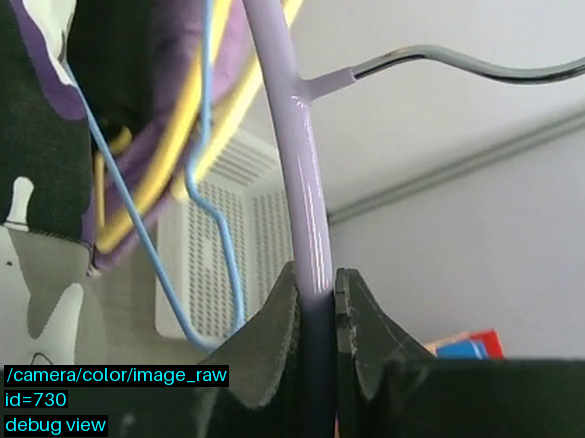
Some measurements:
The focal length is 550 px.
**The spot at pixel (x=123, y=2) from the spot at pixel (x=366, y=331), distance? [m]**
~0.292 meters

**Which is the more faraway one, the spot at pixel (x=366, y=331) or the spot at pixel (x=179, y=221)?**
the spot at pixel (x=179, y=221)

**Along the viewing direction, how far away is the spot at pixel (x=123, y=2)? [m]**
~0.322 meters

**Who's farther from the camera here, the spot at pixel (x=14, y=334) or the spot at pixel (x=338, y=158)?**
the spot at pixel (x=338, y=158)

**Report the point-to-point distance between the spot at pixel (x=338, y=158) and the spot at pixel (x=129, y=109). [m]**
~0.762 meters

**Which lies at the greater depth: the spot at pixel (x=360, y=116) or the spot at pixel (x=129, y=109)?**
the spot at pixel (x=360, y=116)

